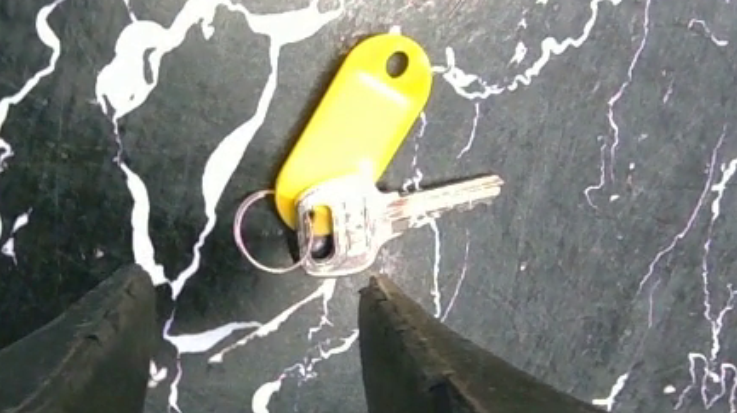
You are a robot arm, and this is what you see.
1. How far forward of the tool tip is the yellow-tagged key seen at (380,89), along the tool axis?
3.9 cm
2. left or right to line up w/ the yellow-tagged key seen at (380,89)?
right
